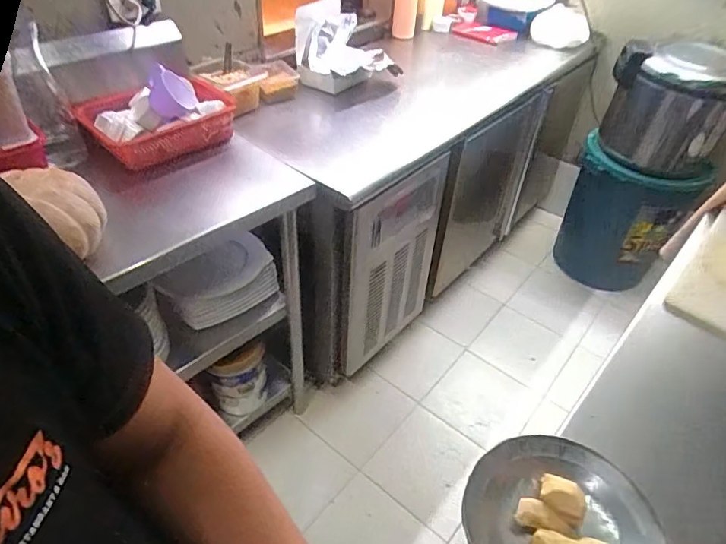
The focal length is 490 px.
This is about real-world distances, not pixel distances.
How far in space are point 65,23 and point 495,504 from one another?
3.683 feet

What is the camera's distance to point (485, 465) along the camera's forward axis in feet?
1.792

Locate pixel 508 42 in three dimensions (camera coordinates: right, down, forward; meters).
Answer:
(0.540, -0.852, 1.833)

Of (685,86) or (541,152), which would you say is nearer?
(685,86)

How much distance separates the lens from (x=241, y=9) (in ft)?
4.205

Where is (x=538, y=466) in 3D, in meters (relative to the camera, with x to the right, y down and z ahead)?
(0.199, 0.221, 0.558)

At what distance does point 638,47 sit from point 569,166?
2.113ft

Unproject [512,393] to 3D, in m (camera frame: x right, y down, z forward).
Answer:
(0.478, 0.391, 1.582)

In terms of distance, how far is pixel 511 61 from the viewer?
1822mm

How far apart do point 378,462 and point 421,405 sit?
23.7cm

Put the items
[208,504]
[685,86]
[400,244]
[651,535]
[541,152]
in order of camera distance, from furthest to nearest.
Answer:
[541,152] > [685,86] > [400,244] > [651,535] > [208,504]

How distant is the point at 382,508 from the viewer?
1294mm

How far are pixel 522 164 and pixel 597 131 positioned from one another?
40.4 centimetres

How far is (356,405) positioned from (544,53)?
4.708 ft

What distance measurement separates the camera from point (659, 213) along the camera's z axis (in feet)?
5.319

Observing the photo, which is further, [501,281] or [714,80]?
[501,281]

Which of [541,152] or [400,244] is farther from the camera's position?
[541,152]

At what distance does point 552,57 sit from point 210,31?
1235 mm

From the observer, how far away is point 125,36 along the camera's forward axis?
1.070 m

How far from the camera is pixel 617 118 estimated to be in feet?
5.588

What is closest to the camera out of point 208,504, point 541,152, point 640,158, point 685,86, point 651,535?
point 208,504

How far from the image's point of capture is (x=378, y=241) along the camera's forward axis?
122.1 cm

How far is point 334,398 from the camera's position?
1501 millimetres
